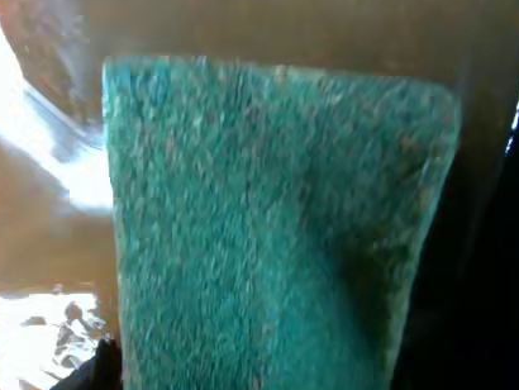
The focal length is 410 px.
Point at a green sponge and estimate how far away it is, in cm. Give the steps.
Position in the image: (265, 248)
Edges: (118, 253), (420, 253)
Size in pixels = 420 - 118 = 302 px
Physical size ≈ 5.2 cm
Depth = focal length · physical size / size in pixels = 410 · 5.2 / 302 = 7.1 cm
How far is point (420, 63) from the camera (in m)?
0.082
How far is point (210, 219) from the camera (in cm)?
6.9
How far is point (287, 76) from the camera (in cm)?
6.3
